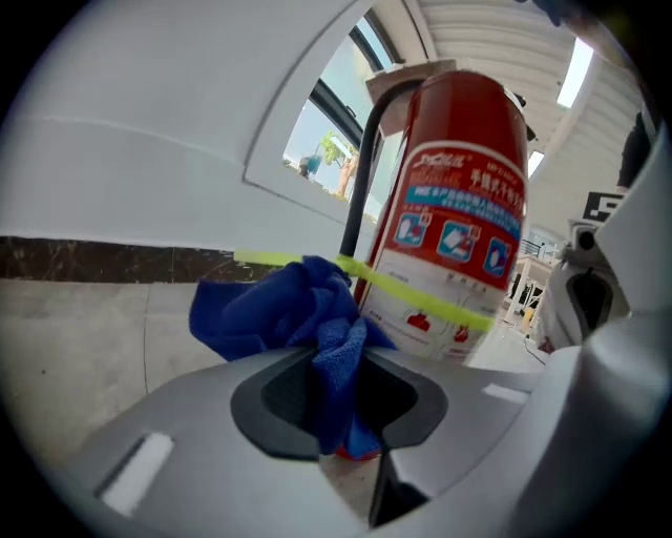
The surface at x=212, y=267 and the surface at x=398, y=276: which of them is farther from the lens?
The surface at x=212, y=267

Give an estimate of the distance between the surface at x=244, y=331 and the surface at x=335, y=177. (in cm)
126.8 centimeters

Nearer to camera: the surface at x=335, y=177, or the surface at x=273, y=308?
The surface at x=273, y=308

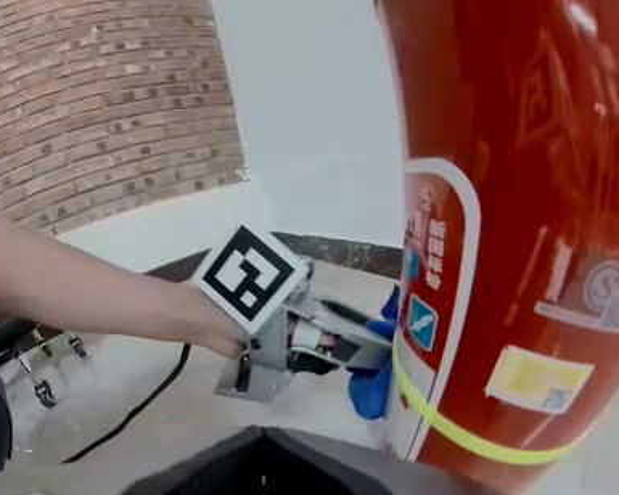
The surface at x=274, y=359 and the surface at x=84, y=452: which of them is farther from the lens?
The surface at x=84, y=452

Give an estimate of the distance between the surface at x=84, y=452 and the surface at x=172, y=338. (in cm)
32.6 centimeters

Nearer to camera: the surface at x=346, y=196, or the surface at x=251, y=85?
The surface at x=346, y=196

